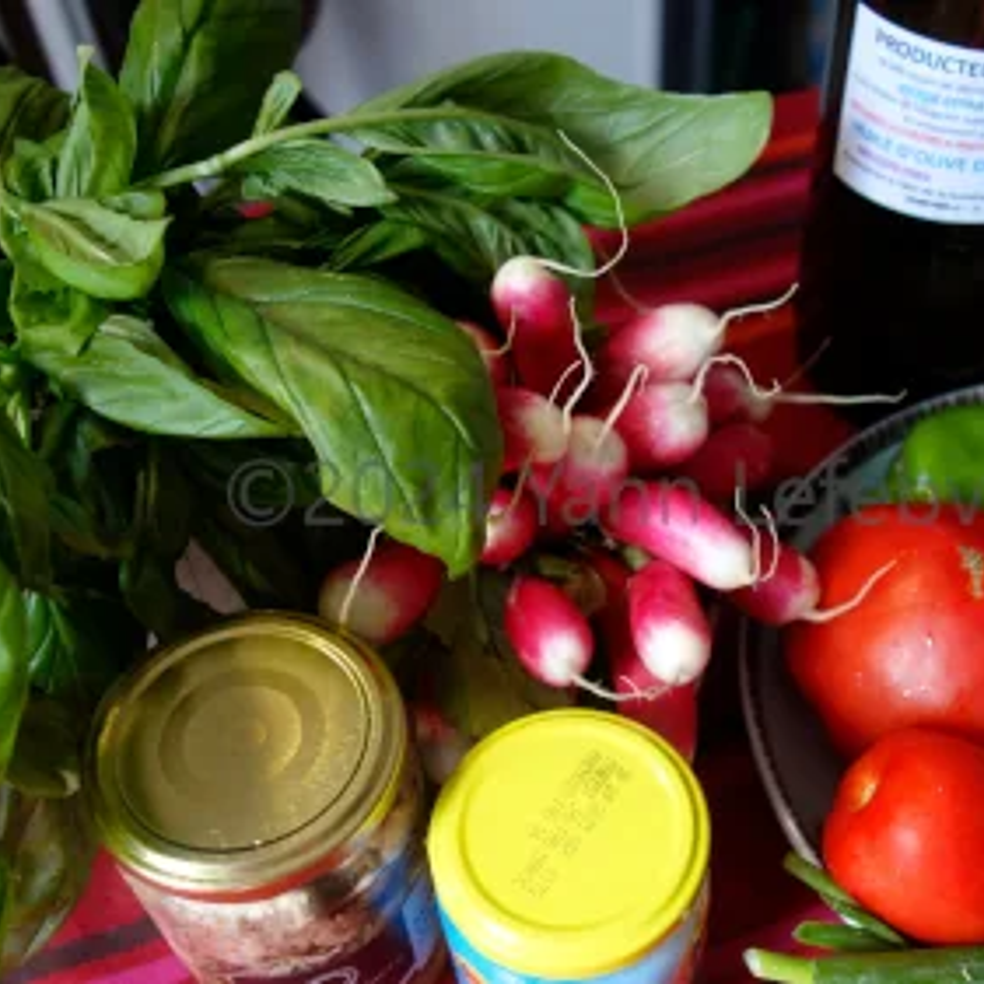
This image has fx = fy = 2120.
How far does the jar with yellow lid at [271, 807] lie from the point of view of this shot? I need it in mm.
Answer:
493 mm.
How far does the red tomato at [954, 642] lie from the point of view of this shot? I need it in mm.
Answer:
576 mm.
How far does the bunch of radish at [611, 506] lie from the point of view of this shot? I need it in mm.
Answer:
571 mm.
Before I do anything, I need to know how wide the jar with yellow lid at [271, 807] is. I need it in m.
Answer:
0.076 m.
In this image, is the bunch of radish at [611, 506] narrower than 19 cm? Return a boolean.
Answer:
True
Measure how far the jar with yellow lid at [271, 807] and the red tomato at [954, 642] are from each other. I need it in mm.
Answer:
193 mm.
